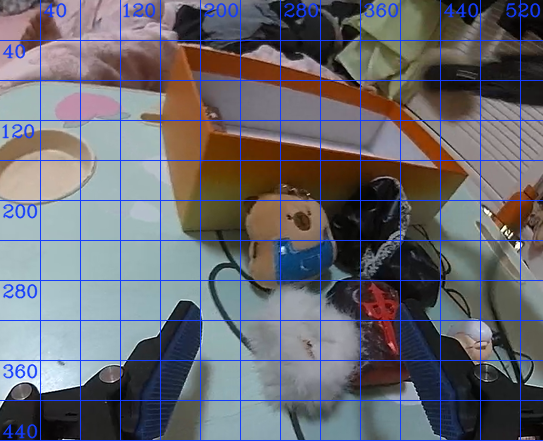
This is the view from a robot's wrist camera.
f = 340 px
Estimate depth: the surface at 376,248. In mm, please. 196 millimeters
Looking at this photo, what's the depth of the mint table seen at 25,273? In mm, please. 132 millimeters
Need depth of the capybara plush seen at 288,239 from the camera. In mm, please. 171 millimeters
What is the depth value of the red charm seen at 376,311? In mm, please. 158 millimeters
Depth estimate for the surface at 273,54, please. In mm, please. 914 millimeters
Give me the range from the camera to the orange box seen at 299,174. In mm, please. 190 millimeters
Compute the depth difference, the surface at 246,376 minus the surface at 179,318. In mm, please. 44 millimeters
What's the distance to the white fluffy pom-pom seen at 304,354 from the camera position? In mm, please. 131 millimeters
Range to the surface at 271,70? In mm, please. 268 millimeters
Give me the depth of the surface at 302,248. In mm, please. 173 millimeters
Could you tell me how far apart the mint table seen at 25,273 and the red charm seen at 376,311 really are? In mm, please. 176 millimeters
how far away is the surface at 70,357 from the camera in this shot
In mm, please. 115 millimeters
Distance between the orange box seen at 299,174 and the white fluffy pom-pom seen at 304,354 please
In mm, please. 101 millimeters
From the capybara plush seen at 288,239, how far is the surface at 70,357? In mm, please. 120 millimeters
